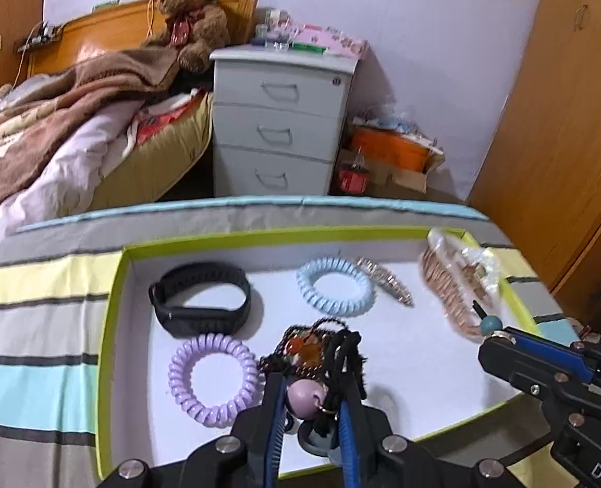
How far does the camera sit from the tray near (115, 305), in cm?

Its depth is about 16 cm.

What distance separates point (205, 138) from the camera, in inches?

Somewhere near 36 in.

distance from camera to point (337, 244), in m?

I'd say 0.24 m.

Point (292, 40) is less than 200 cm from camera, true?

yes

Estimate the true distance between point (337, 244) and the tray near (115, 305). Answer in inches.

Straight line: 6 in.

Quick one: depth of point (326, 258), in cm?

Roughly 24 cm from the viewpoint.

